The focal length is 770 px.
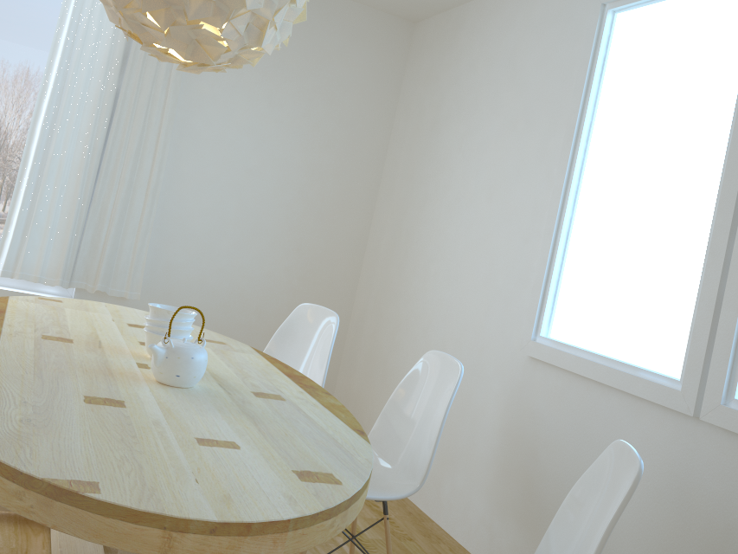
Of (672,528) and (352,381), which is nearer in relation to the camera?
(672,528)

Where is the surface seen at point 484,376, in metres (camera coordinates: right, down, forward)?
(0.53, 0.45, 3.57)

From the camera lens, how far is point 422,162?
14.8 ft

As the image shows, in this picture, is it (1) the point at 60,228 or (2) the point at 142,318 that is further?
(1) the point at 60,228

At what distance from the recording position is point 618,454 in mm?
1756

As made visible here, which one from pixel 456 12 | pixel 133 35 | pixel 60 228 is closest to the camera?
pixel 133 35

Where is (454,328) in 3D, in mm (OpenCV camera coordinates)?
(426, 253, 3863)

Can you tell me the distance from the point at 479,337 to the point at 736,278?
1440 mm

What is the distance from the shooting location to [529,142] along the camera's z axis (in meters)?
3.56

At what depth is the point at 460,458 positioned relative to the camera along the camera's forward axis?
143 inches

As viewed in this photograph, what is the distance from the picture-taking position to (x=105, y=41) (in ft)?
13.5

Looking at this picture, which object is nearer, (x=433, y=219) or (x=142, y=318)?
(x=142, y=318)

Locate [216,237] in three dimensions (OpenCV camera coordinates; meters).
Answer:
(-0.92, -0.24, 4.60)

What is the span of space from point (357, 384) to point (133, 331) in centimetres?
223

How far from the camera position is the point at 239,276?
15.4ft

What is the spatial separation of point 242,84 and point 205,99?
9.7 inches

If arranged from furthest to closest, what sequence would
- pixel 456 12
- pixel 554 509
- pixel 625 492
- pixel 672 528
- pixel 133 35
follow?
pixel 456 12, pixel 554 509, pixel 672 528, pixel 133 35, pixel 625 492

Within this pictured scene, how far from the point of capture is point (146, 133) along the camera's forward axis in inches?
169

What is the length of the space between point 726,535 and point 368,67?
3.44 meters

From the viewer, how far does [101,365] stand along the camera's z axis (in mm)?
2090

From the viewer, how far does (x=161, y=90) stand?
4.29m

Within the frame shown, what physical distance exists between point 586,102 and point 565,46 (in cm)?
40

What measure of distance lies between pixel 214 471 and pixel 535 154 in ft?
8.11
